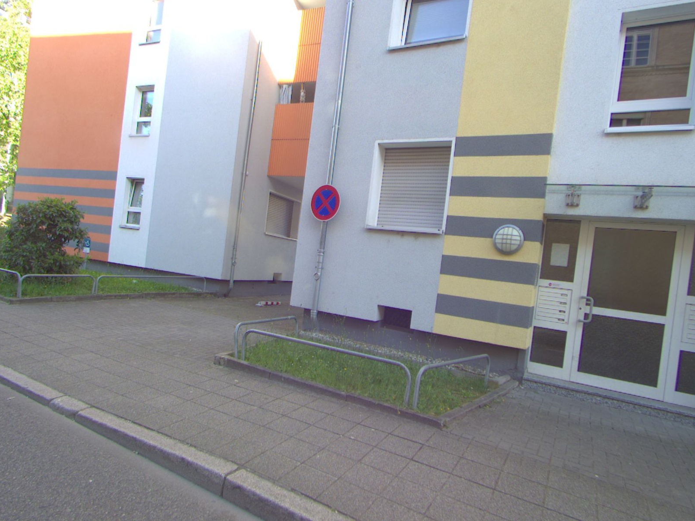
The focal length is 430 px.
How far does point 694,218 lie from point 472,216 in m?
2.46

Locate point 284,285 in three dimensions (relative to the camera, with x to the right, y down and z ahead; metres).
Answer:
(-2.27, 0.88, 15.16)

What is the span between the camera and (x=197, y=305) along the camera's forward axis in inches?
394

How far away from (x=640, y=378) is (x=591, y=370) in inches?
20.5

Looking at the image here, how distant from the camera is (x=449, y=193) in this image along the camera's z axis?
6.40 meters

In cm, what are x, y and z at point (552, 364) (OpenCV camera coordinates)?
(282, 139, 603)

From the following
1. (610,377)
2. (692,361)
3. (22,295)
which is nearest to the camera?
(692,361)

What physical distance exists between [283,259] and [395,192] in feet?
26.8

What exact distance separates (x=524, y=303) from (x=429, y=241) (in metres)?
1.55

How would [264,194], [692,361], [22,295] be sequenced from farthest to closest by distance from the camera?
[264,194] → [22,295] → [692,361]

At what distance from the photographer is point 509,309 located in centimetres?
591

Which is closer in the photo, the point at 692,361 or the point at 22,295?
the point at 692,361

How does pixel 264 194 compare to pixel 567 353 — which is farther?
pixel 264 194

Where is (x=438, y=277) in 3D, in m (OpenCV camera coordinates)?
(1.34, 0.25, 6.37)

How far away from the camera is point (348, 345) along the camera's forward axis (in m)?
6.54

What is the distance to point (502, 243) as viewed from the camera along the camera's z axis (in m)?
5.95

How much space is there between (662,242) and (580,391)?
286 centimetres

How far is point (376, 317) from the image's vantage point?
678 centimetres

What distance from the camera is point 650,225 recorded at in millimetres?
5631

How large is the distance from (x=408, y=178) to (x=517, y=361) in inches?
123

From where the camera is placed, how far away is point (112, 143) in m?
13.6

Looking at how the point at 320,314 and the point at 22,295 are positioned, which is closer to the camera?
the point at 320,314

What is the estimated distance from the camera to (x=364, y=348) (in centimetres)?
668
